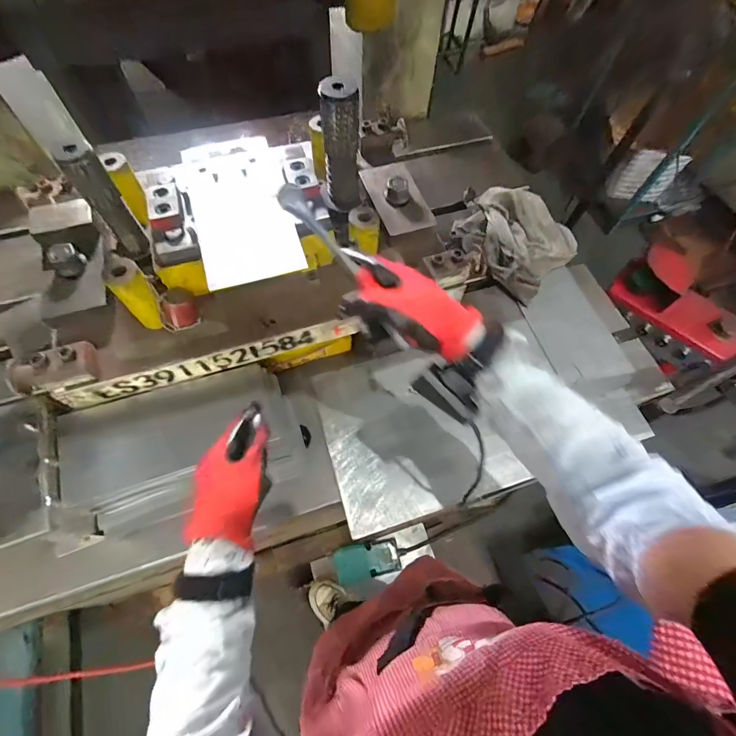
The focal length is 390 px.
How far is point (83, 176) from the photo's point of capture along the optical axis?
1.402 feet

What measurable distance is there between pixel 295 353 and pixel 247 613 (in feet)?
1.099

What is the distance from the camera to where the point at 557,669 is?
0.211 meters

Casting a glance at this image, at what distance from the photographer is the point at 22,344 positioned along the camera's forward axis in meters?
0.639

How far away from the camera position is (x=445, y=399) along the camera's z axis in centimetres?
37.8

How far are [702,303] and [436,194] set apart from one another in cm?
74.0

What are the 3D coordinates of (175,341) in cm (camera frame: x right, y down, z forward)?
(-25.8, -3.5, 52.0)

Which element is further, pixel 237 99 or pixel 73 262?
pixel 237 99

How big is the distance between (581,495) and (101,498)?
562 mm

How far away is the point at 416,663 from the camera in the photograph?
33.3cm

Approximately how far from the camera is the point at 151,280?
50.7cm

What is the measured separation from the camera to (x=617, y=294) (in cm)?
106.2

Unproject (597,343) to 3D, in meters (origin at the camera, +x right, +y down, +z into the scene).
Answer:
(0.411, -0.044, 0.695)

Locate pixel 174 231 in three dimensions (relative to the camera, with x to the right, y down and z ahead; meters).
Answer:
(-0.245, -0.173, 0.492)

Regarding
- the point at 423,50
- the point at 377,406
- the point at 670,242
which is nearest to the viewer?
the point at 377,406

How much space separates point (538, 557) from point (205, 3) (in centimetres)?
210.6

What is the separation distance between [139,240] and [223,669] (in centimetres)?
50.8

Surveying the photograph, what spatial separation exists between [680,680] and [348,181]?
1.858 ft

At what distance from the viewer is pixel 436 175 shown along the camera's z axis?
97.6cm

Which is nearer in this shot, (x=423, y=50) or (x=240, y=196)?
(x=240, y=196)

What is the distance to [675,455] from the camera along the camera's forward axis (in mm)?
1601

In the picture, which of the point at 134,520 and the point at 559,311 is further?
the point at 559,311

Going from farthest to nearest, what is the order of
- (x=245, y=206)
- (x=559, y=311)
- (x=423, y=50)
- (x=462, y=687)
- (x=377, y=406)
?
(x=423, y=50) → (x=559, y=311) → (x=377, y=406) → (x=245, y=206) → (x=462, y=687)
